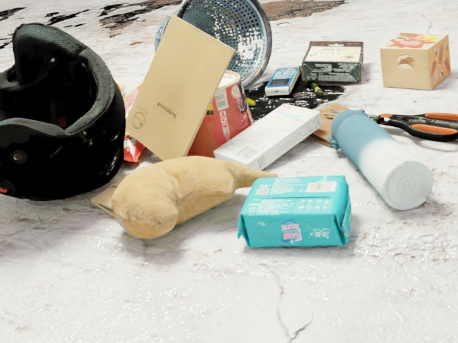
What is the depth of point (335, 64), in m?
1.226
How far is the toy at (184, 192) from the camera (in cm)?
83.6
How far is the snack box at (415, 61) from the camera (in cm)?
114.8
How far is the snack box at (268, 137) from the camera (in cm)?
97.1
